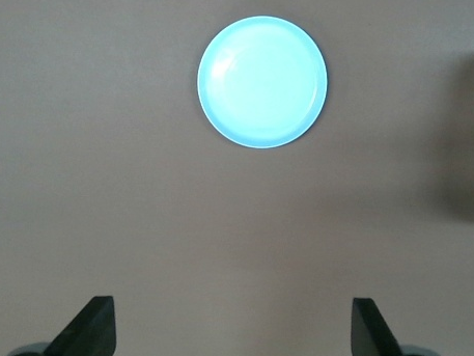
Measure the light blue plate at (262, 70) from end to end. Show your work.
Actual span ≈ 18.4 cm
Endpoints: (262, 17), (262, 147)
Span in pixels = 147 - 17 = 130 px
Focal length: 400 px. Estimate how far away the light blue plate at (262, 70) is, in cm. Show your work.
Depth = focal length · actual span / span in pixels = 400 · 18.4 / 130 = 56.6 cm
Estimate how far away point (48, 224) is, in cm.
64.9
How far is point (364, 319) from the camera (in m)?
0.13
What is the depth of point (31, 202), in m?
0.64
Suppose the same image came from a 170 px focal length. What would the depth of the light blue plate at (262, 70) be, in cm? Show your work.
Depth = focal length · actual span / span in pixels = 170 · 18.4 / 130 = 24.1 cm
